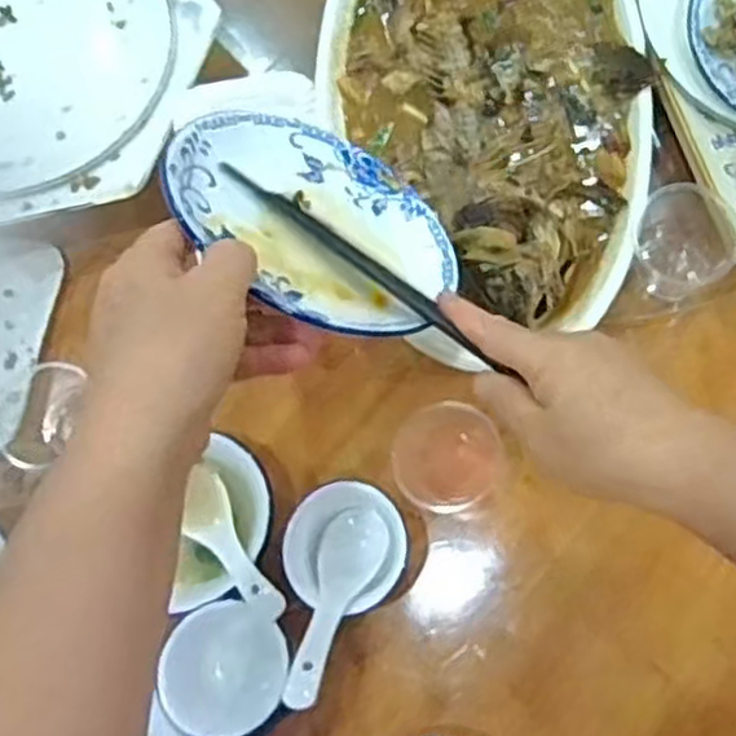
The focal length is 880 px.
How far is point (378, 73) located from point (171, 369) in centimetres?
32.8

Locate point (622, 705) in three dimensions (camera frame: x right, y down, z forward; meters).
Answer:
(0.161, 0.210, 0.555)

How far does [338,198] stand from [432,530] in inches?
9.20

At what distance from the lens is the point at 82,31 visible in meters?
0.648

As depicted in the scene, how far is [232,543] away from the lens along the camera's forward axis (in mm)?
586

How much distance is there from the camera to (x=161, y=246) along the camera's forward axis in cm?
39.3

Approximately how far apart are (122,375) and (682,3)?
45.2cm

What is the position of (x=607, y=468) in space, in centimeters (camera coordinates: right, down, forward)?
(10.1, 4.2, 36.4)

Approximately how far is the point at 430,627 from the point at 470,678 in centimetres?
4.0

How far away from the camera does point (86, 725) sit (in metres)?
0.316

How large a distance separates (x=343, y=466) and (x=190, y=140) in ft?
0.832

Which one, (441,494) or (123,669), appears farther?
(441,494)

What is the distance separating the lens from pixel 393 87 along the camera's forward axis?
0.590 m

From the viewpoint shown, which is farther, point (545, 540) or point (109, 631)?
point (545, 540)

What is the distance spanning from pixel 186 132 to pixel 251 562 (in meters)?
0.267

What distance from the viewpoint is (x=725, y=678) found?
550mm

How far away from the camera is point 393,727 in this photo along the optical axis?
585mm

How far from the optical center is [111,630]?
322 mm

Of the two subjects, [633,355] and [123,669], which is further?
[633,355]

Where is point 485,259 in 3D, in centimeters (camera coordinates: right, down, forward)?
(7.2, -6.6, 52.4)

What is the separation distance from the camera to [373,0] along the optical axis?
0.604 metres
